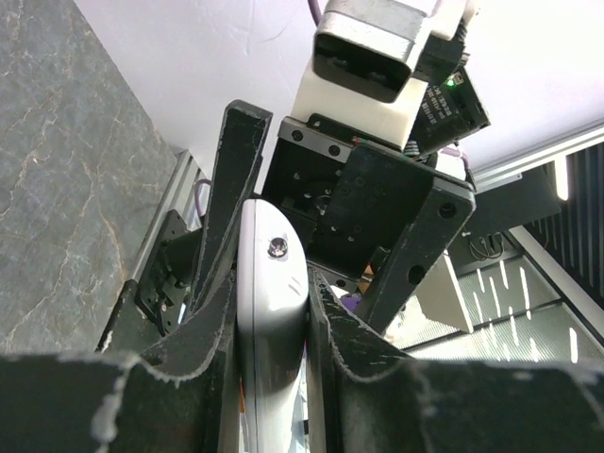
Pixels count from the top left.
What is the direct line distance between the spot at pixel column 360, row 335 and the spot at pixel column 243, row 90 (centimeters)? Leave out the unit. 68.6
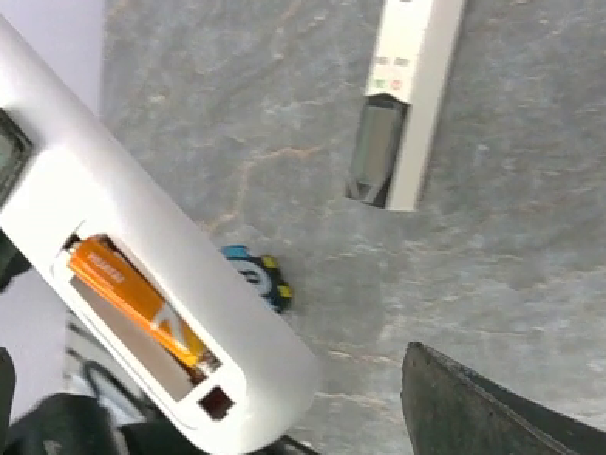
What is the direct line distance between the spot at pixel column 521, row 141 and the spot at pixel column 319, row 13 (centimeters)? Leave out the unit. 16.4
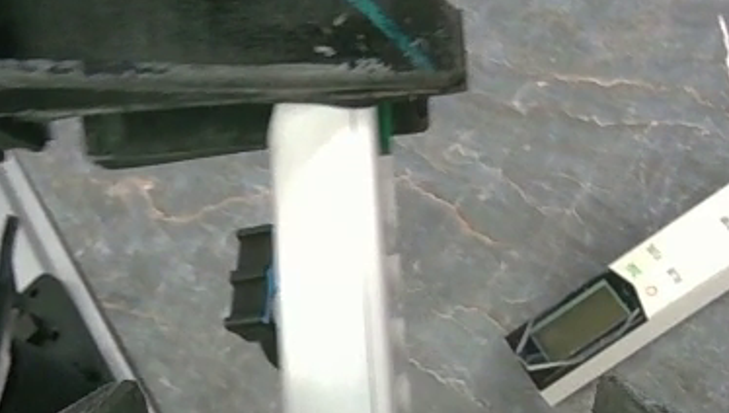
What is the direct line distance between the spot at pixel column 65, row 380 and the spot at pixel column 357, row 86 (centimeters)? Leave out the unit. 34.3
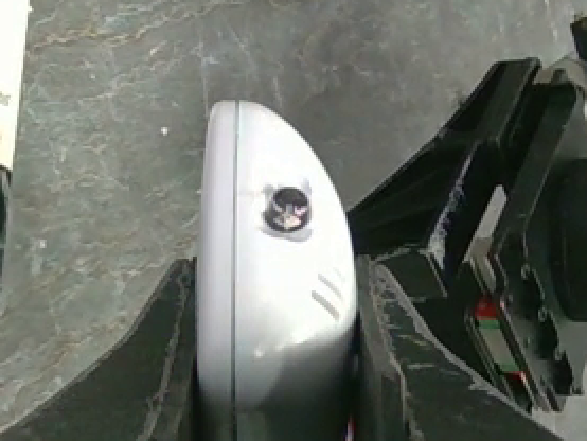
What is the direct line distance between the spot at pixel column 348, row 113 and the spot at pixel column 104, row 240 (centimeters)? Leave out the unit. 14.9
